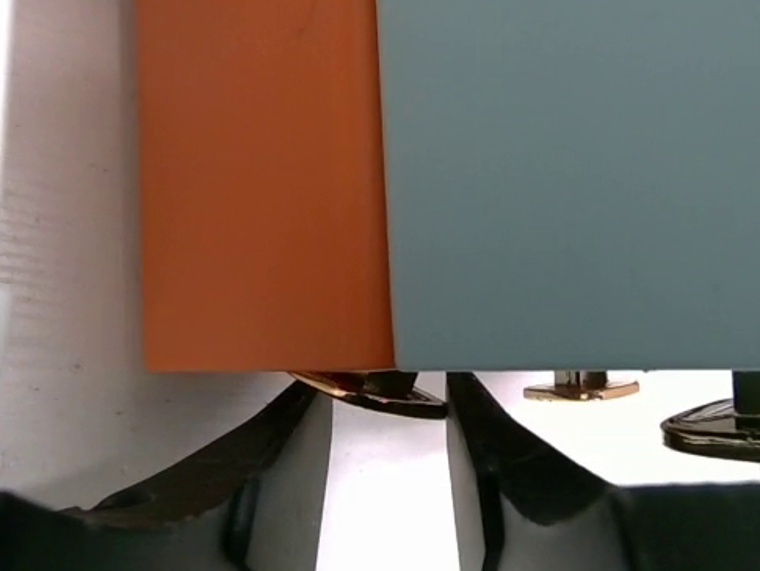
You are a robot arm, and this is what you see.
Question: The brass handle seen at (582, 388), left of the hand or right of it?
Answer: The brass handle seen at (582, 388)? right.

